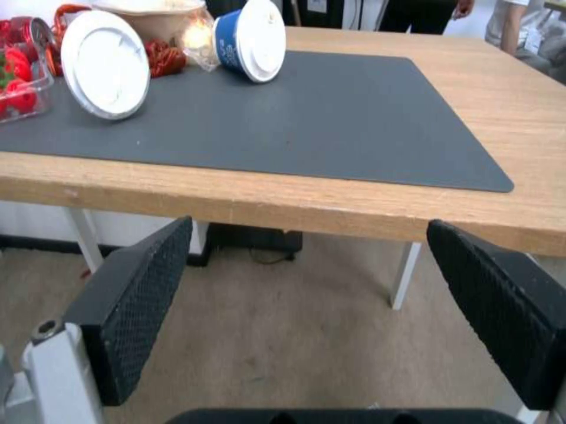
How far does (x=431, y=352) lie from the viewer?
960 millimetres

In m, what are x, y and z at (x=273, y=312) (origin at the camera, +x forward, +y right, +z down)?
(1.051, -0.035, 0.268)

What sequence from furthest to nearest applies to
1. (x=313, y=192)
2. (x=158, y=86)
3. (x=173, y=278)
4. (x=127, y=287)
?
(x=158, y=86) > (x=313, y=192) > (x=173, y=278) > (x=127, y=287)

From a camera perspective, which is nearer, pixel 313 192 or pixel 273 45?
pixel 313 192

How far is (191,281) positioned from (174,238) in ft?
3.63

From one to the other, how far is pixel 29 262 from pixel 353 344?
4.343ft

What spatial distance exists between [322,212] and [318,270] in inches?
38.99

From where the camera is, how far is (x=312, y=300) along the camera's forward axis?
109.3cm

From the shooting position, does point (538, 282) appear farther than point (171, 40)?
No

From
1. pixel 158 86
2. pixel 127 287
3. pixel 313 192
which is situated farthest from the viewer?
pixel 158 86

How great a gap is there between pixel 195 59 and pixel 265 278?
2.617ft

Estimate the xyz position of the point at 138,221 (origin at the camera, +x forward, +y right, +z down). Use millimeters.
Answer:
(1111, -564, 17)

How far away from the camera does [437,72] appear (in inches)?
19.16

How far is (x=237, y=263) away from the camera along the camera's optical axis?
1.21 m

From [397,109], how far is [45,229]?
4.582 ft

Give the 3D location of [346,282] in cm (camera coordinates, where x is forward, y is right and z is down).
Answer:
(115.6, 25.9, 20.4)

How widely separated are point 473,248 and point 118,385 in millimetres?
108

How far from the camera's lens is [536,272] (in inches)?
3.19

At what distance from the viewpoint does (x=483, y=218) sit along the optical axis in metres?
0.22

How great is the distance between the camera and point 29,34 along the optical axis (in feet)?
1.41

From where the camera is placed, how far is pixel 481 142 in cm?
30.5

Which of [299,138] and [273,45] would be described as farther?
[273,45]

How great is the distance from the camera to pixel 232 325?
1009mm
